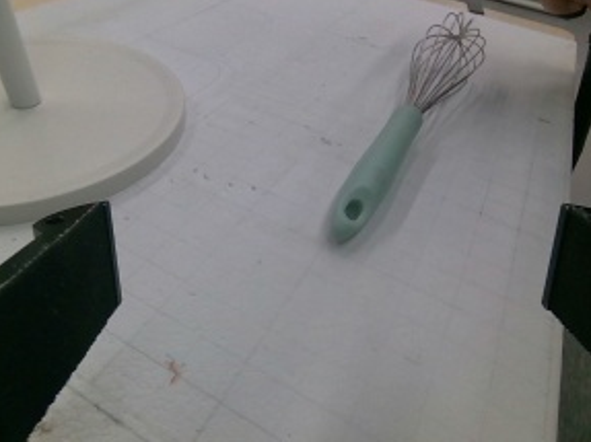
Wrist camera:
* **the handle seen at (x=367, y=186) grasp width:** 0.023 metres
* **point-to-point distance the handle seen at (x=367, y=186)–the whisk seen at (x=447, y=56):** 0.279 metres
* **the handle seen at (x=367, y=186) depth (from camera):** 0.251 metres
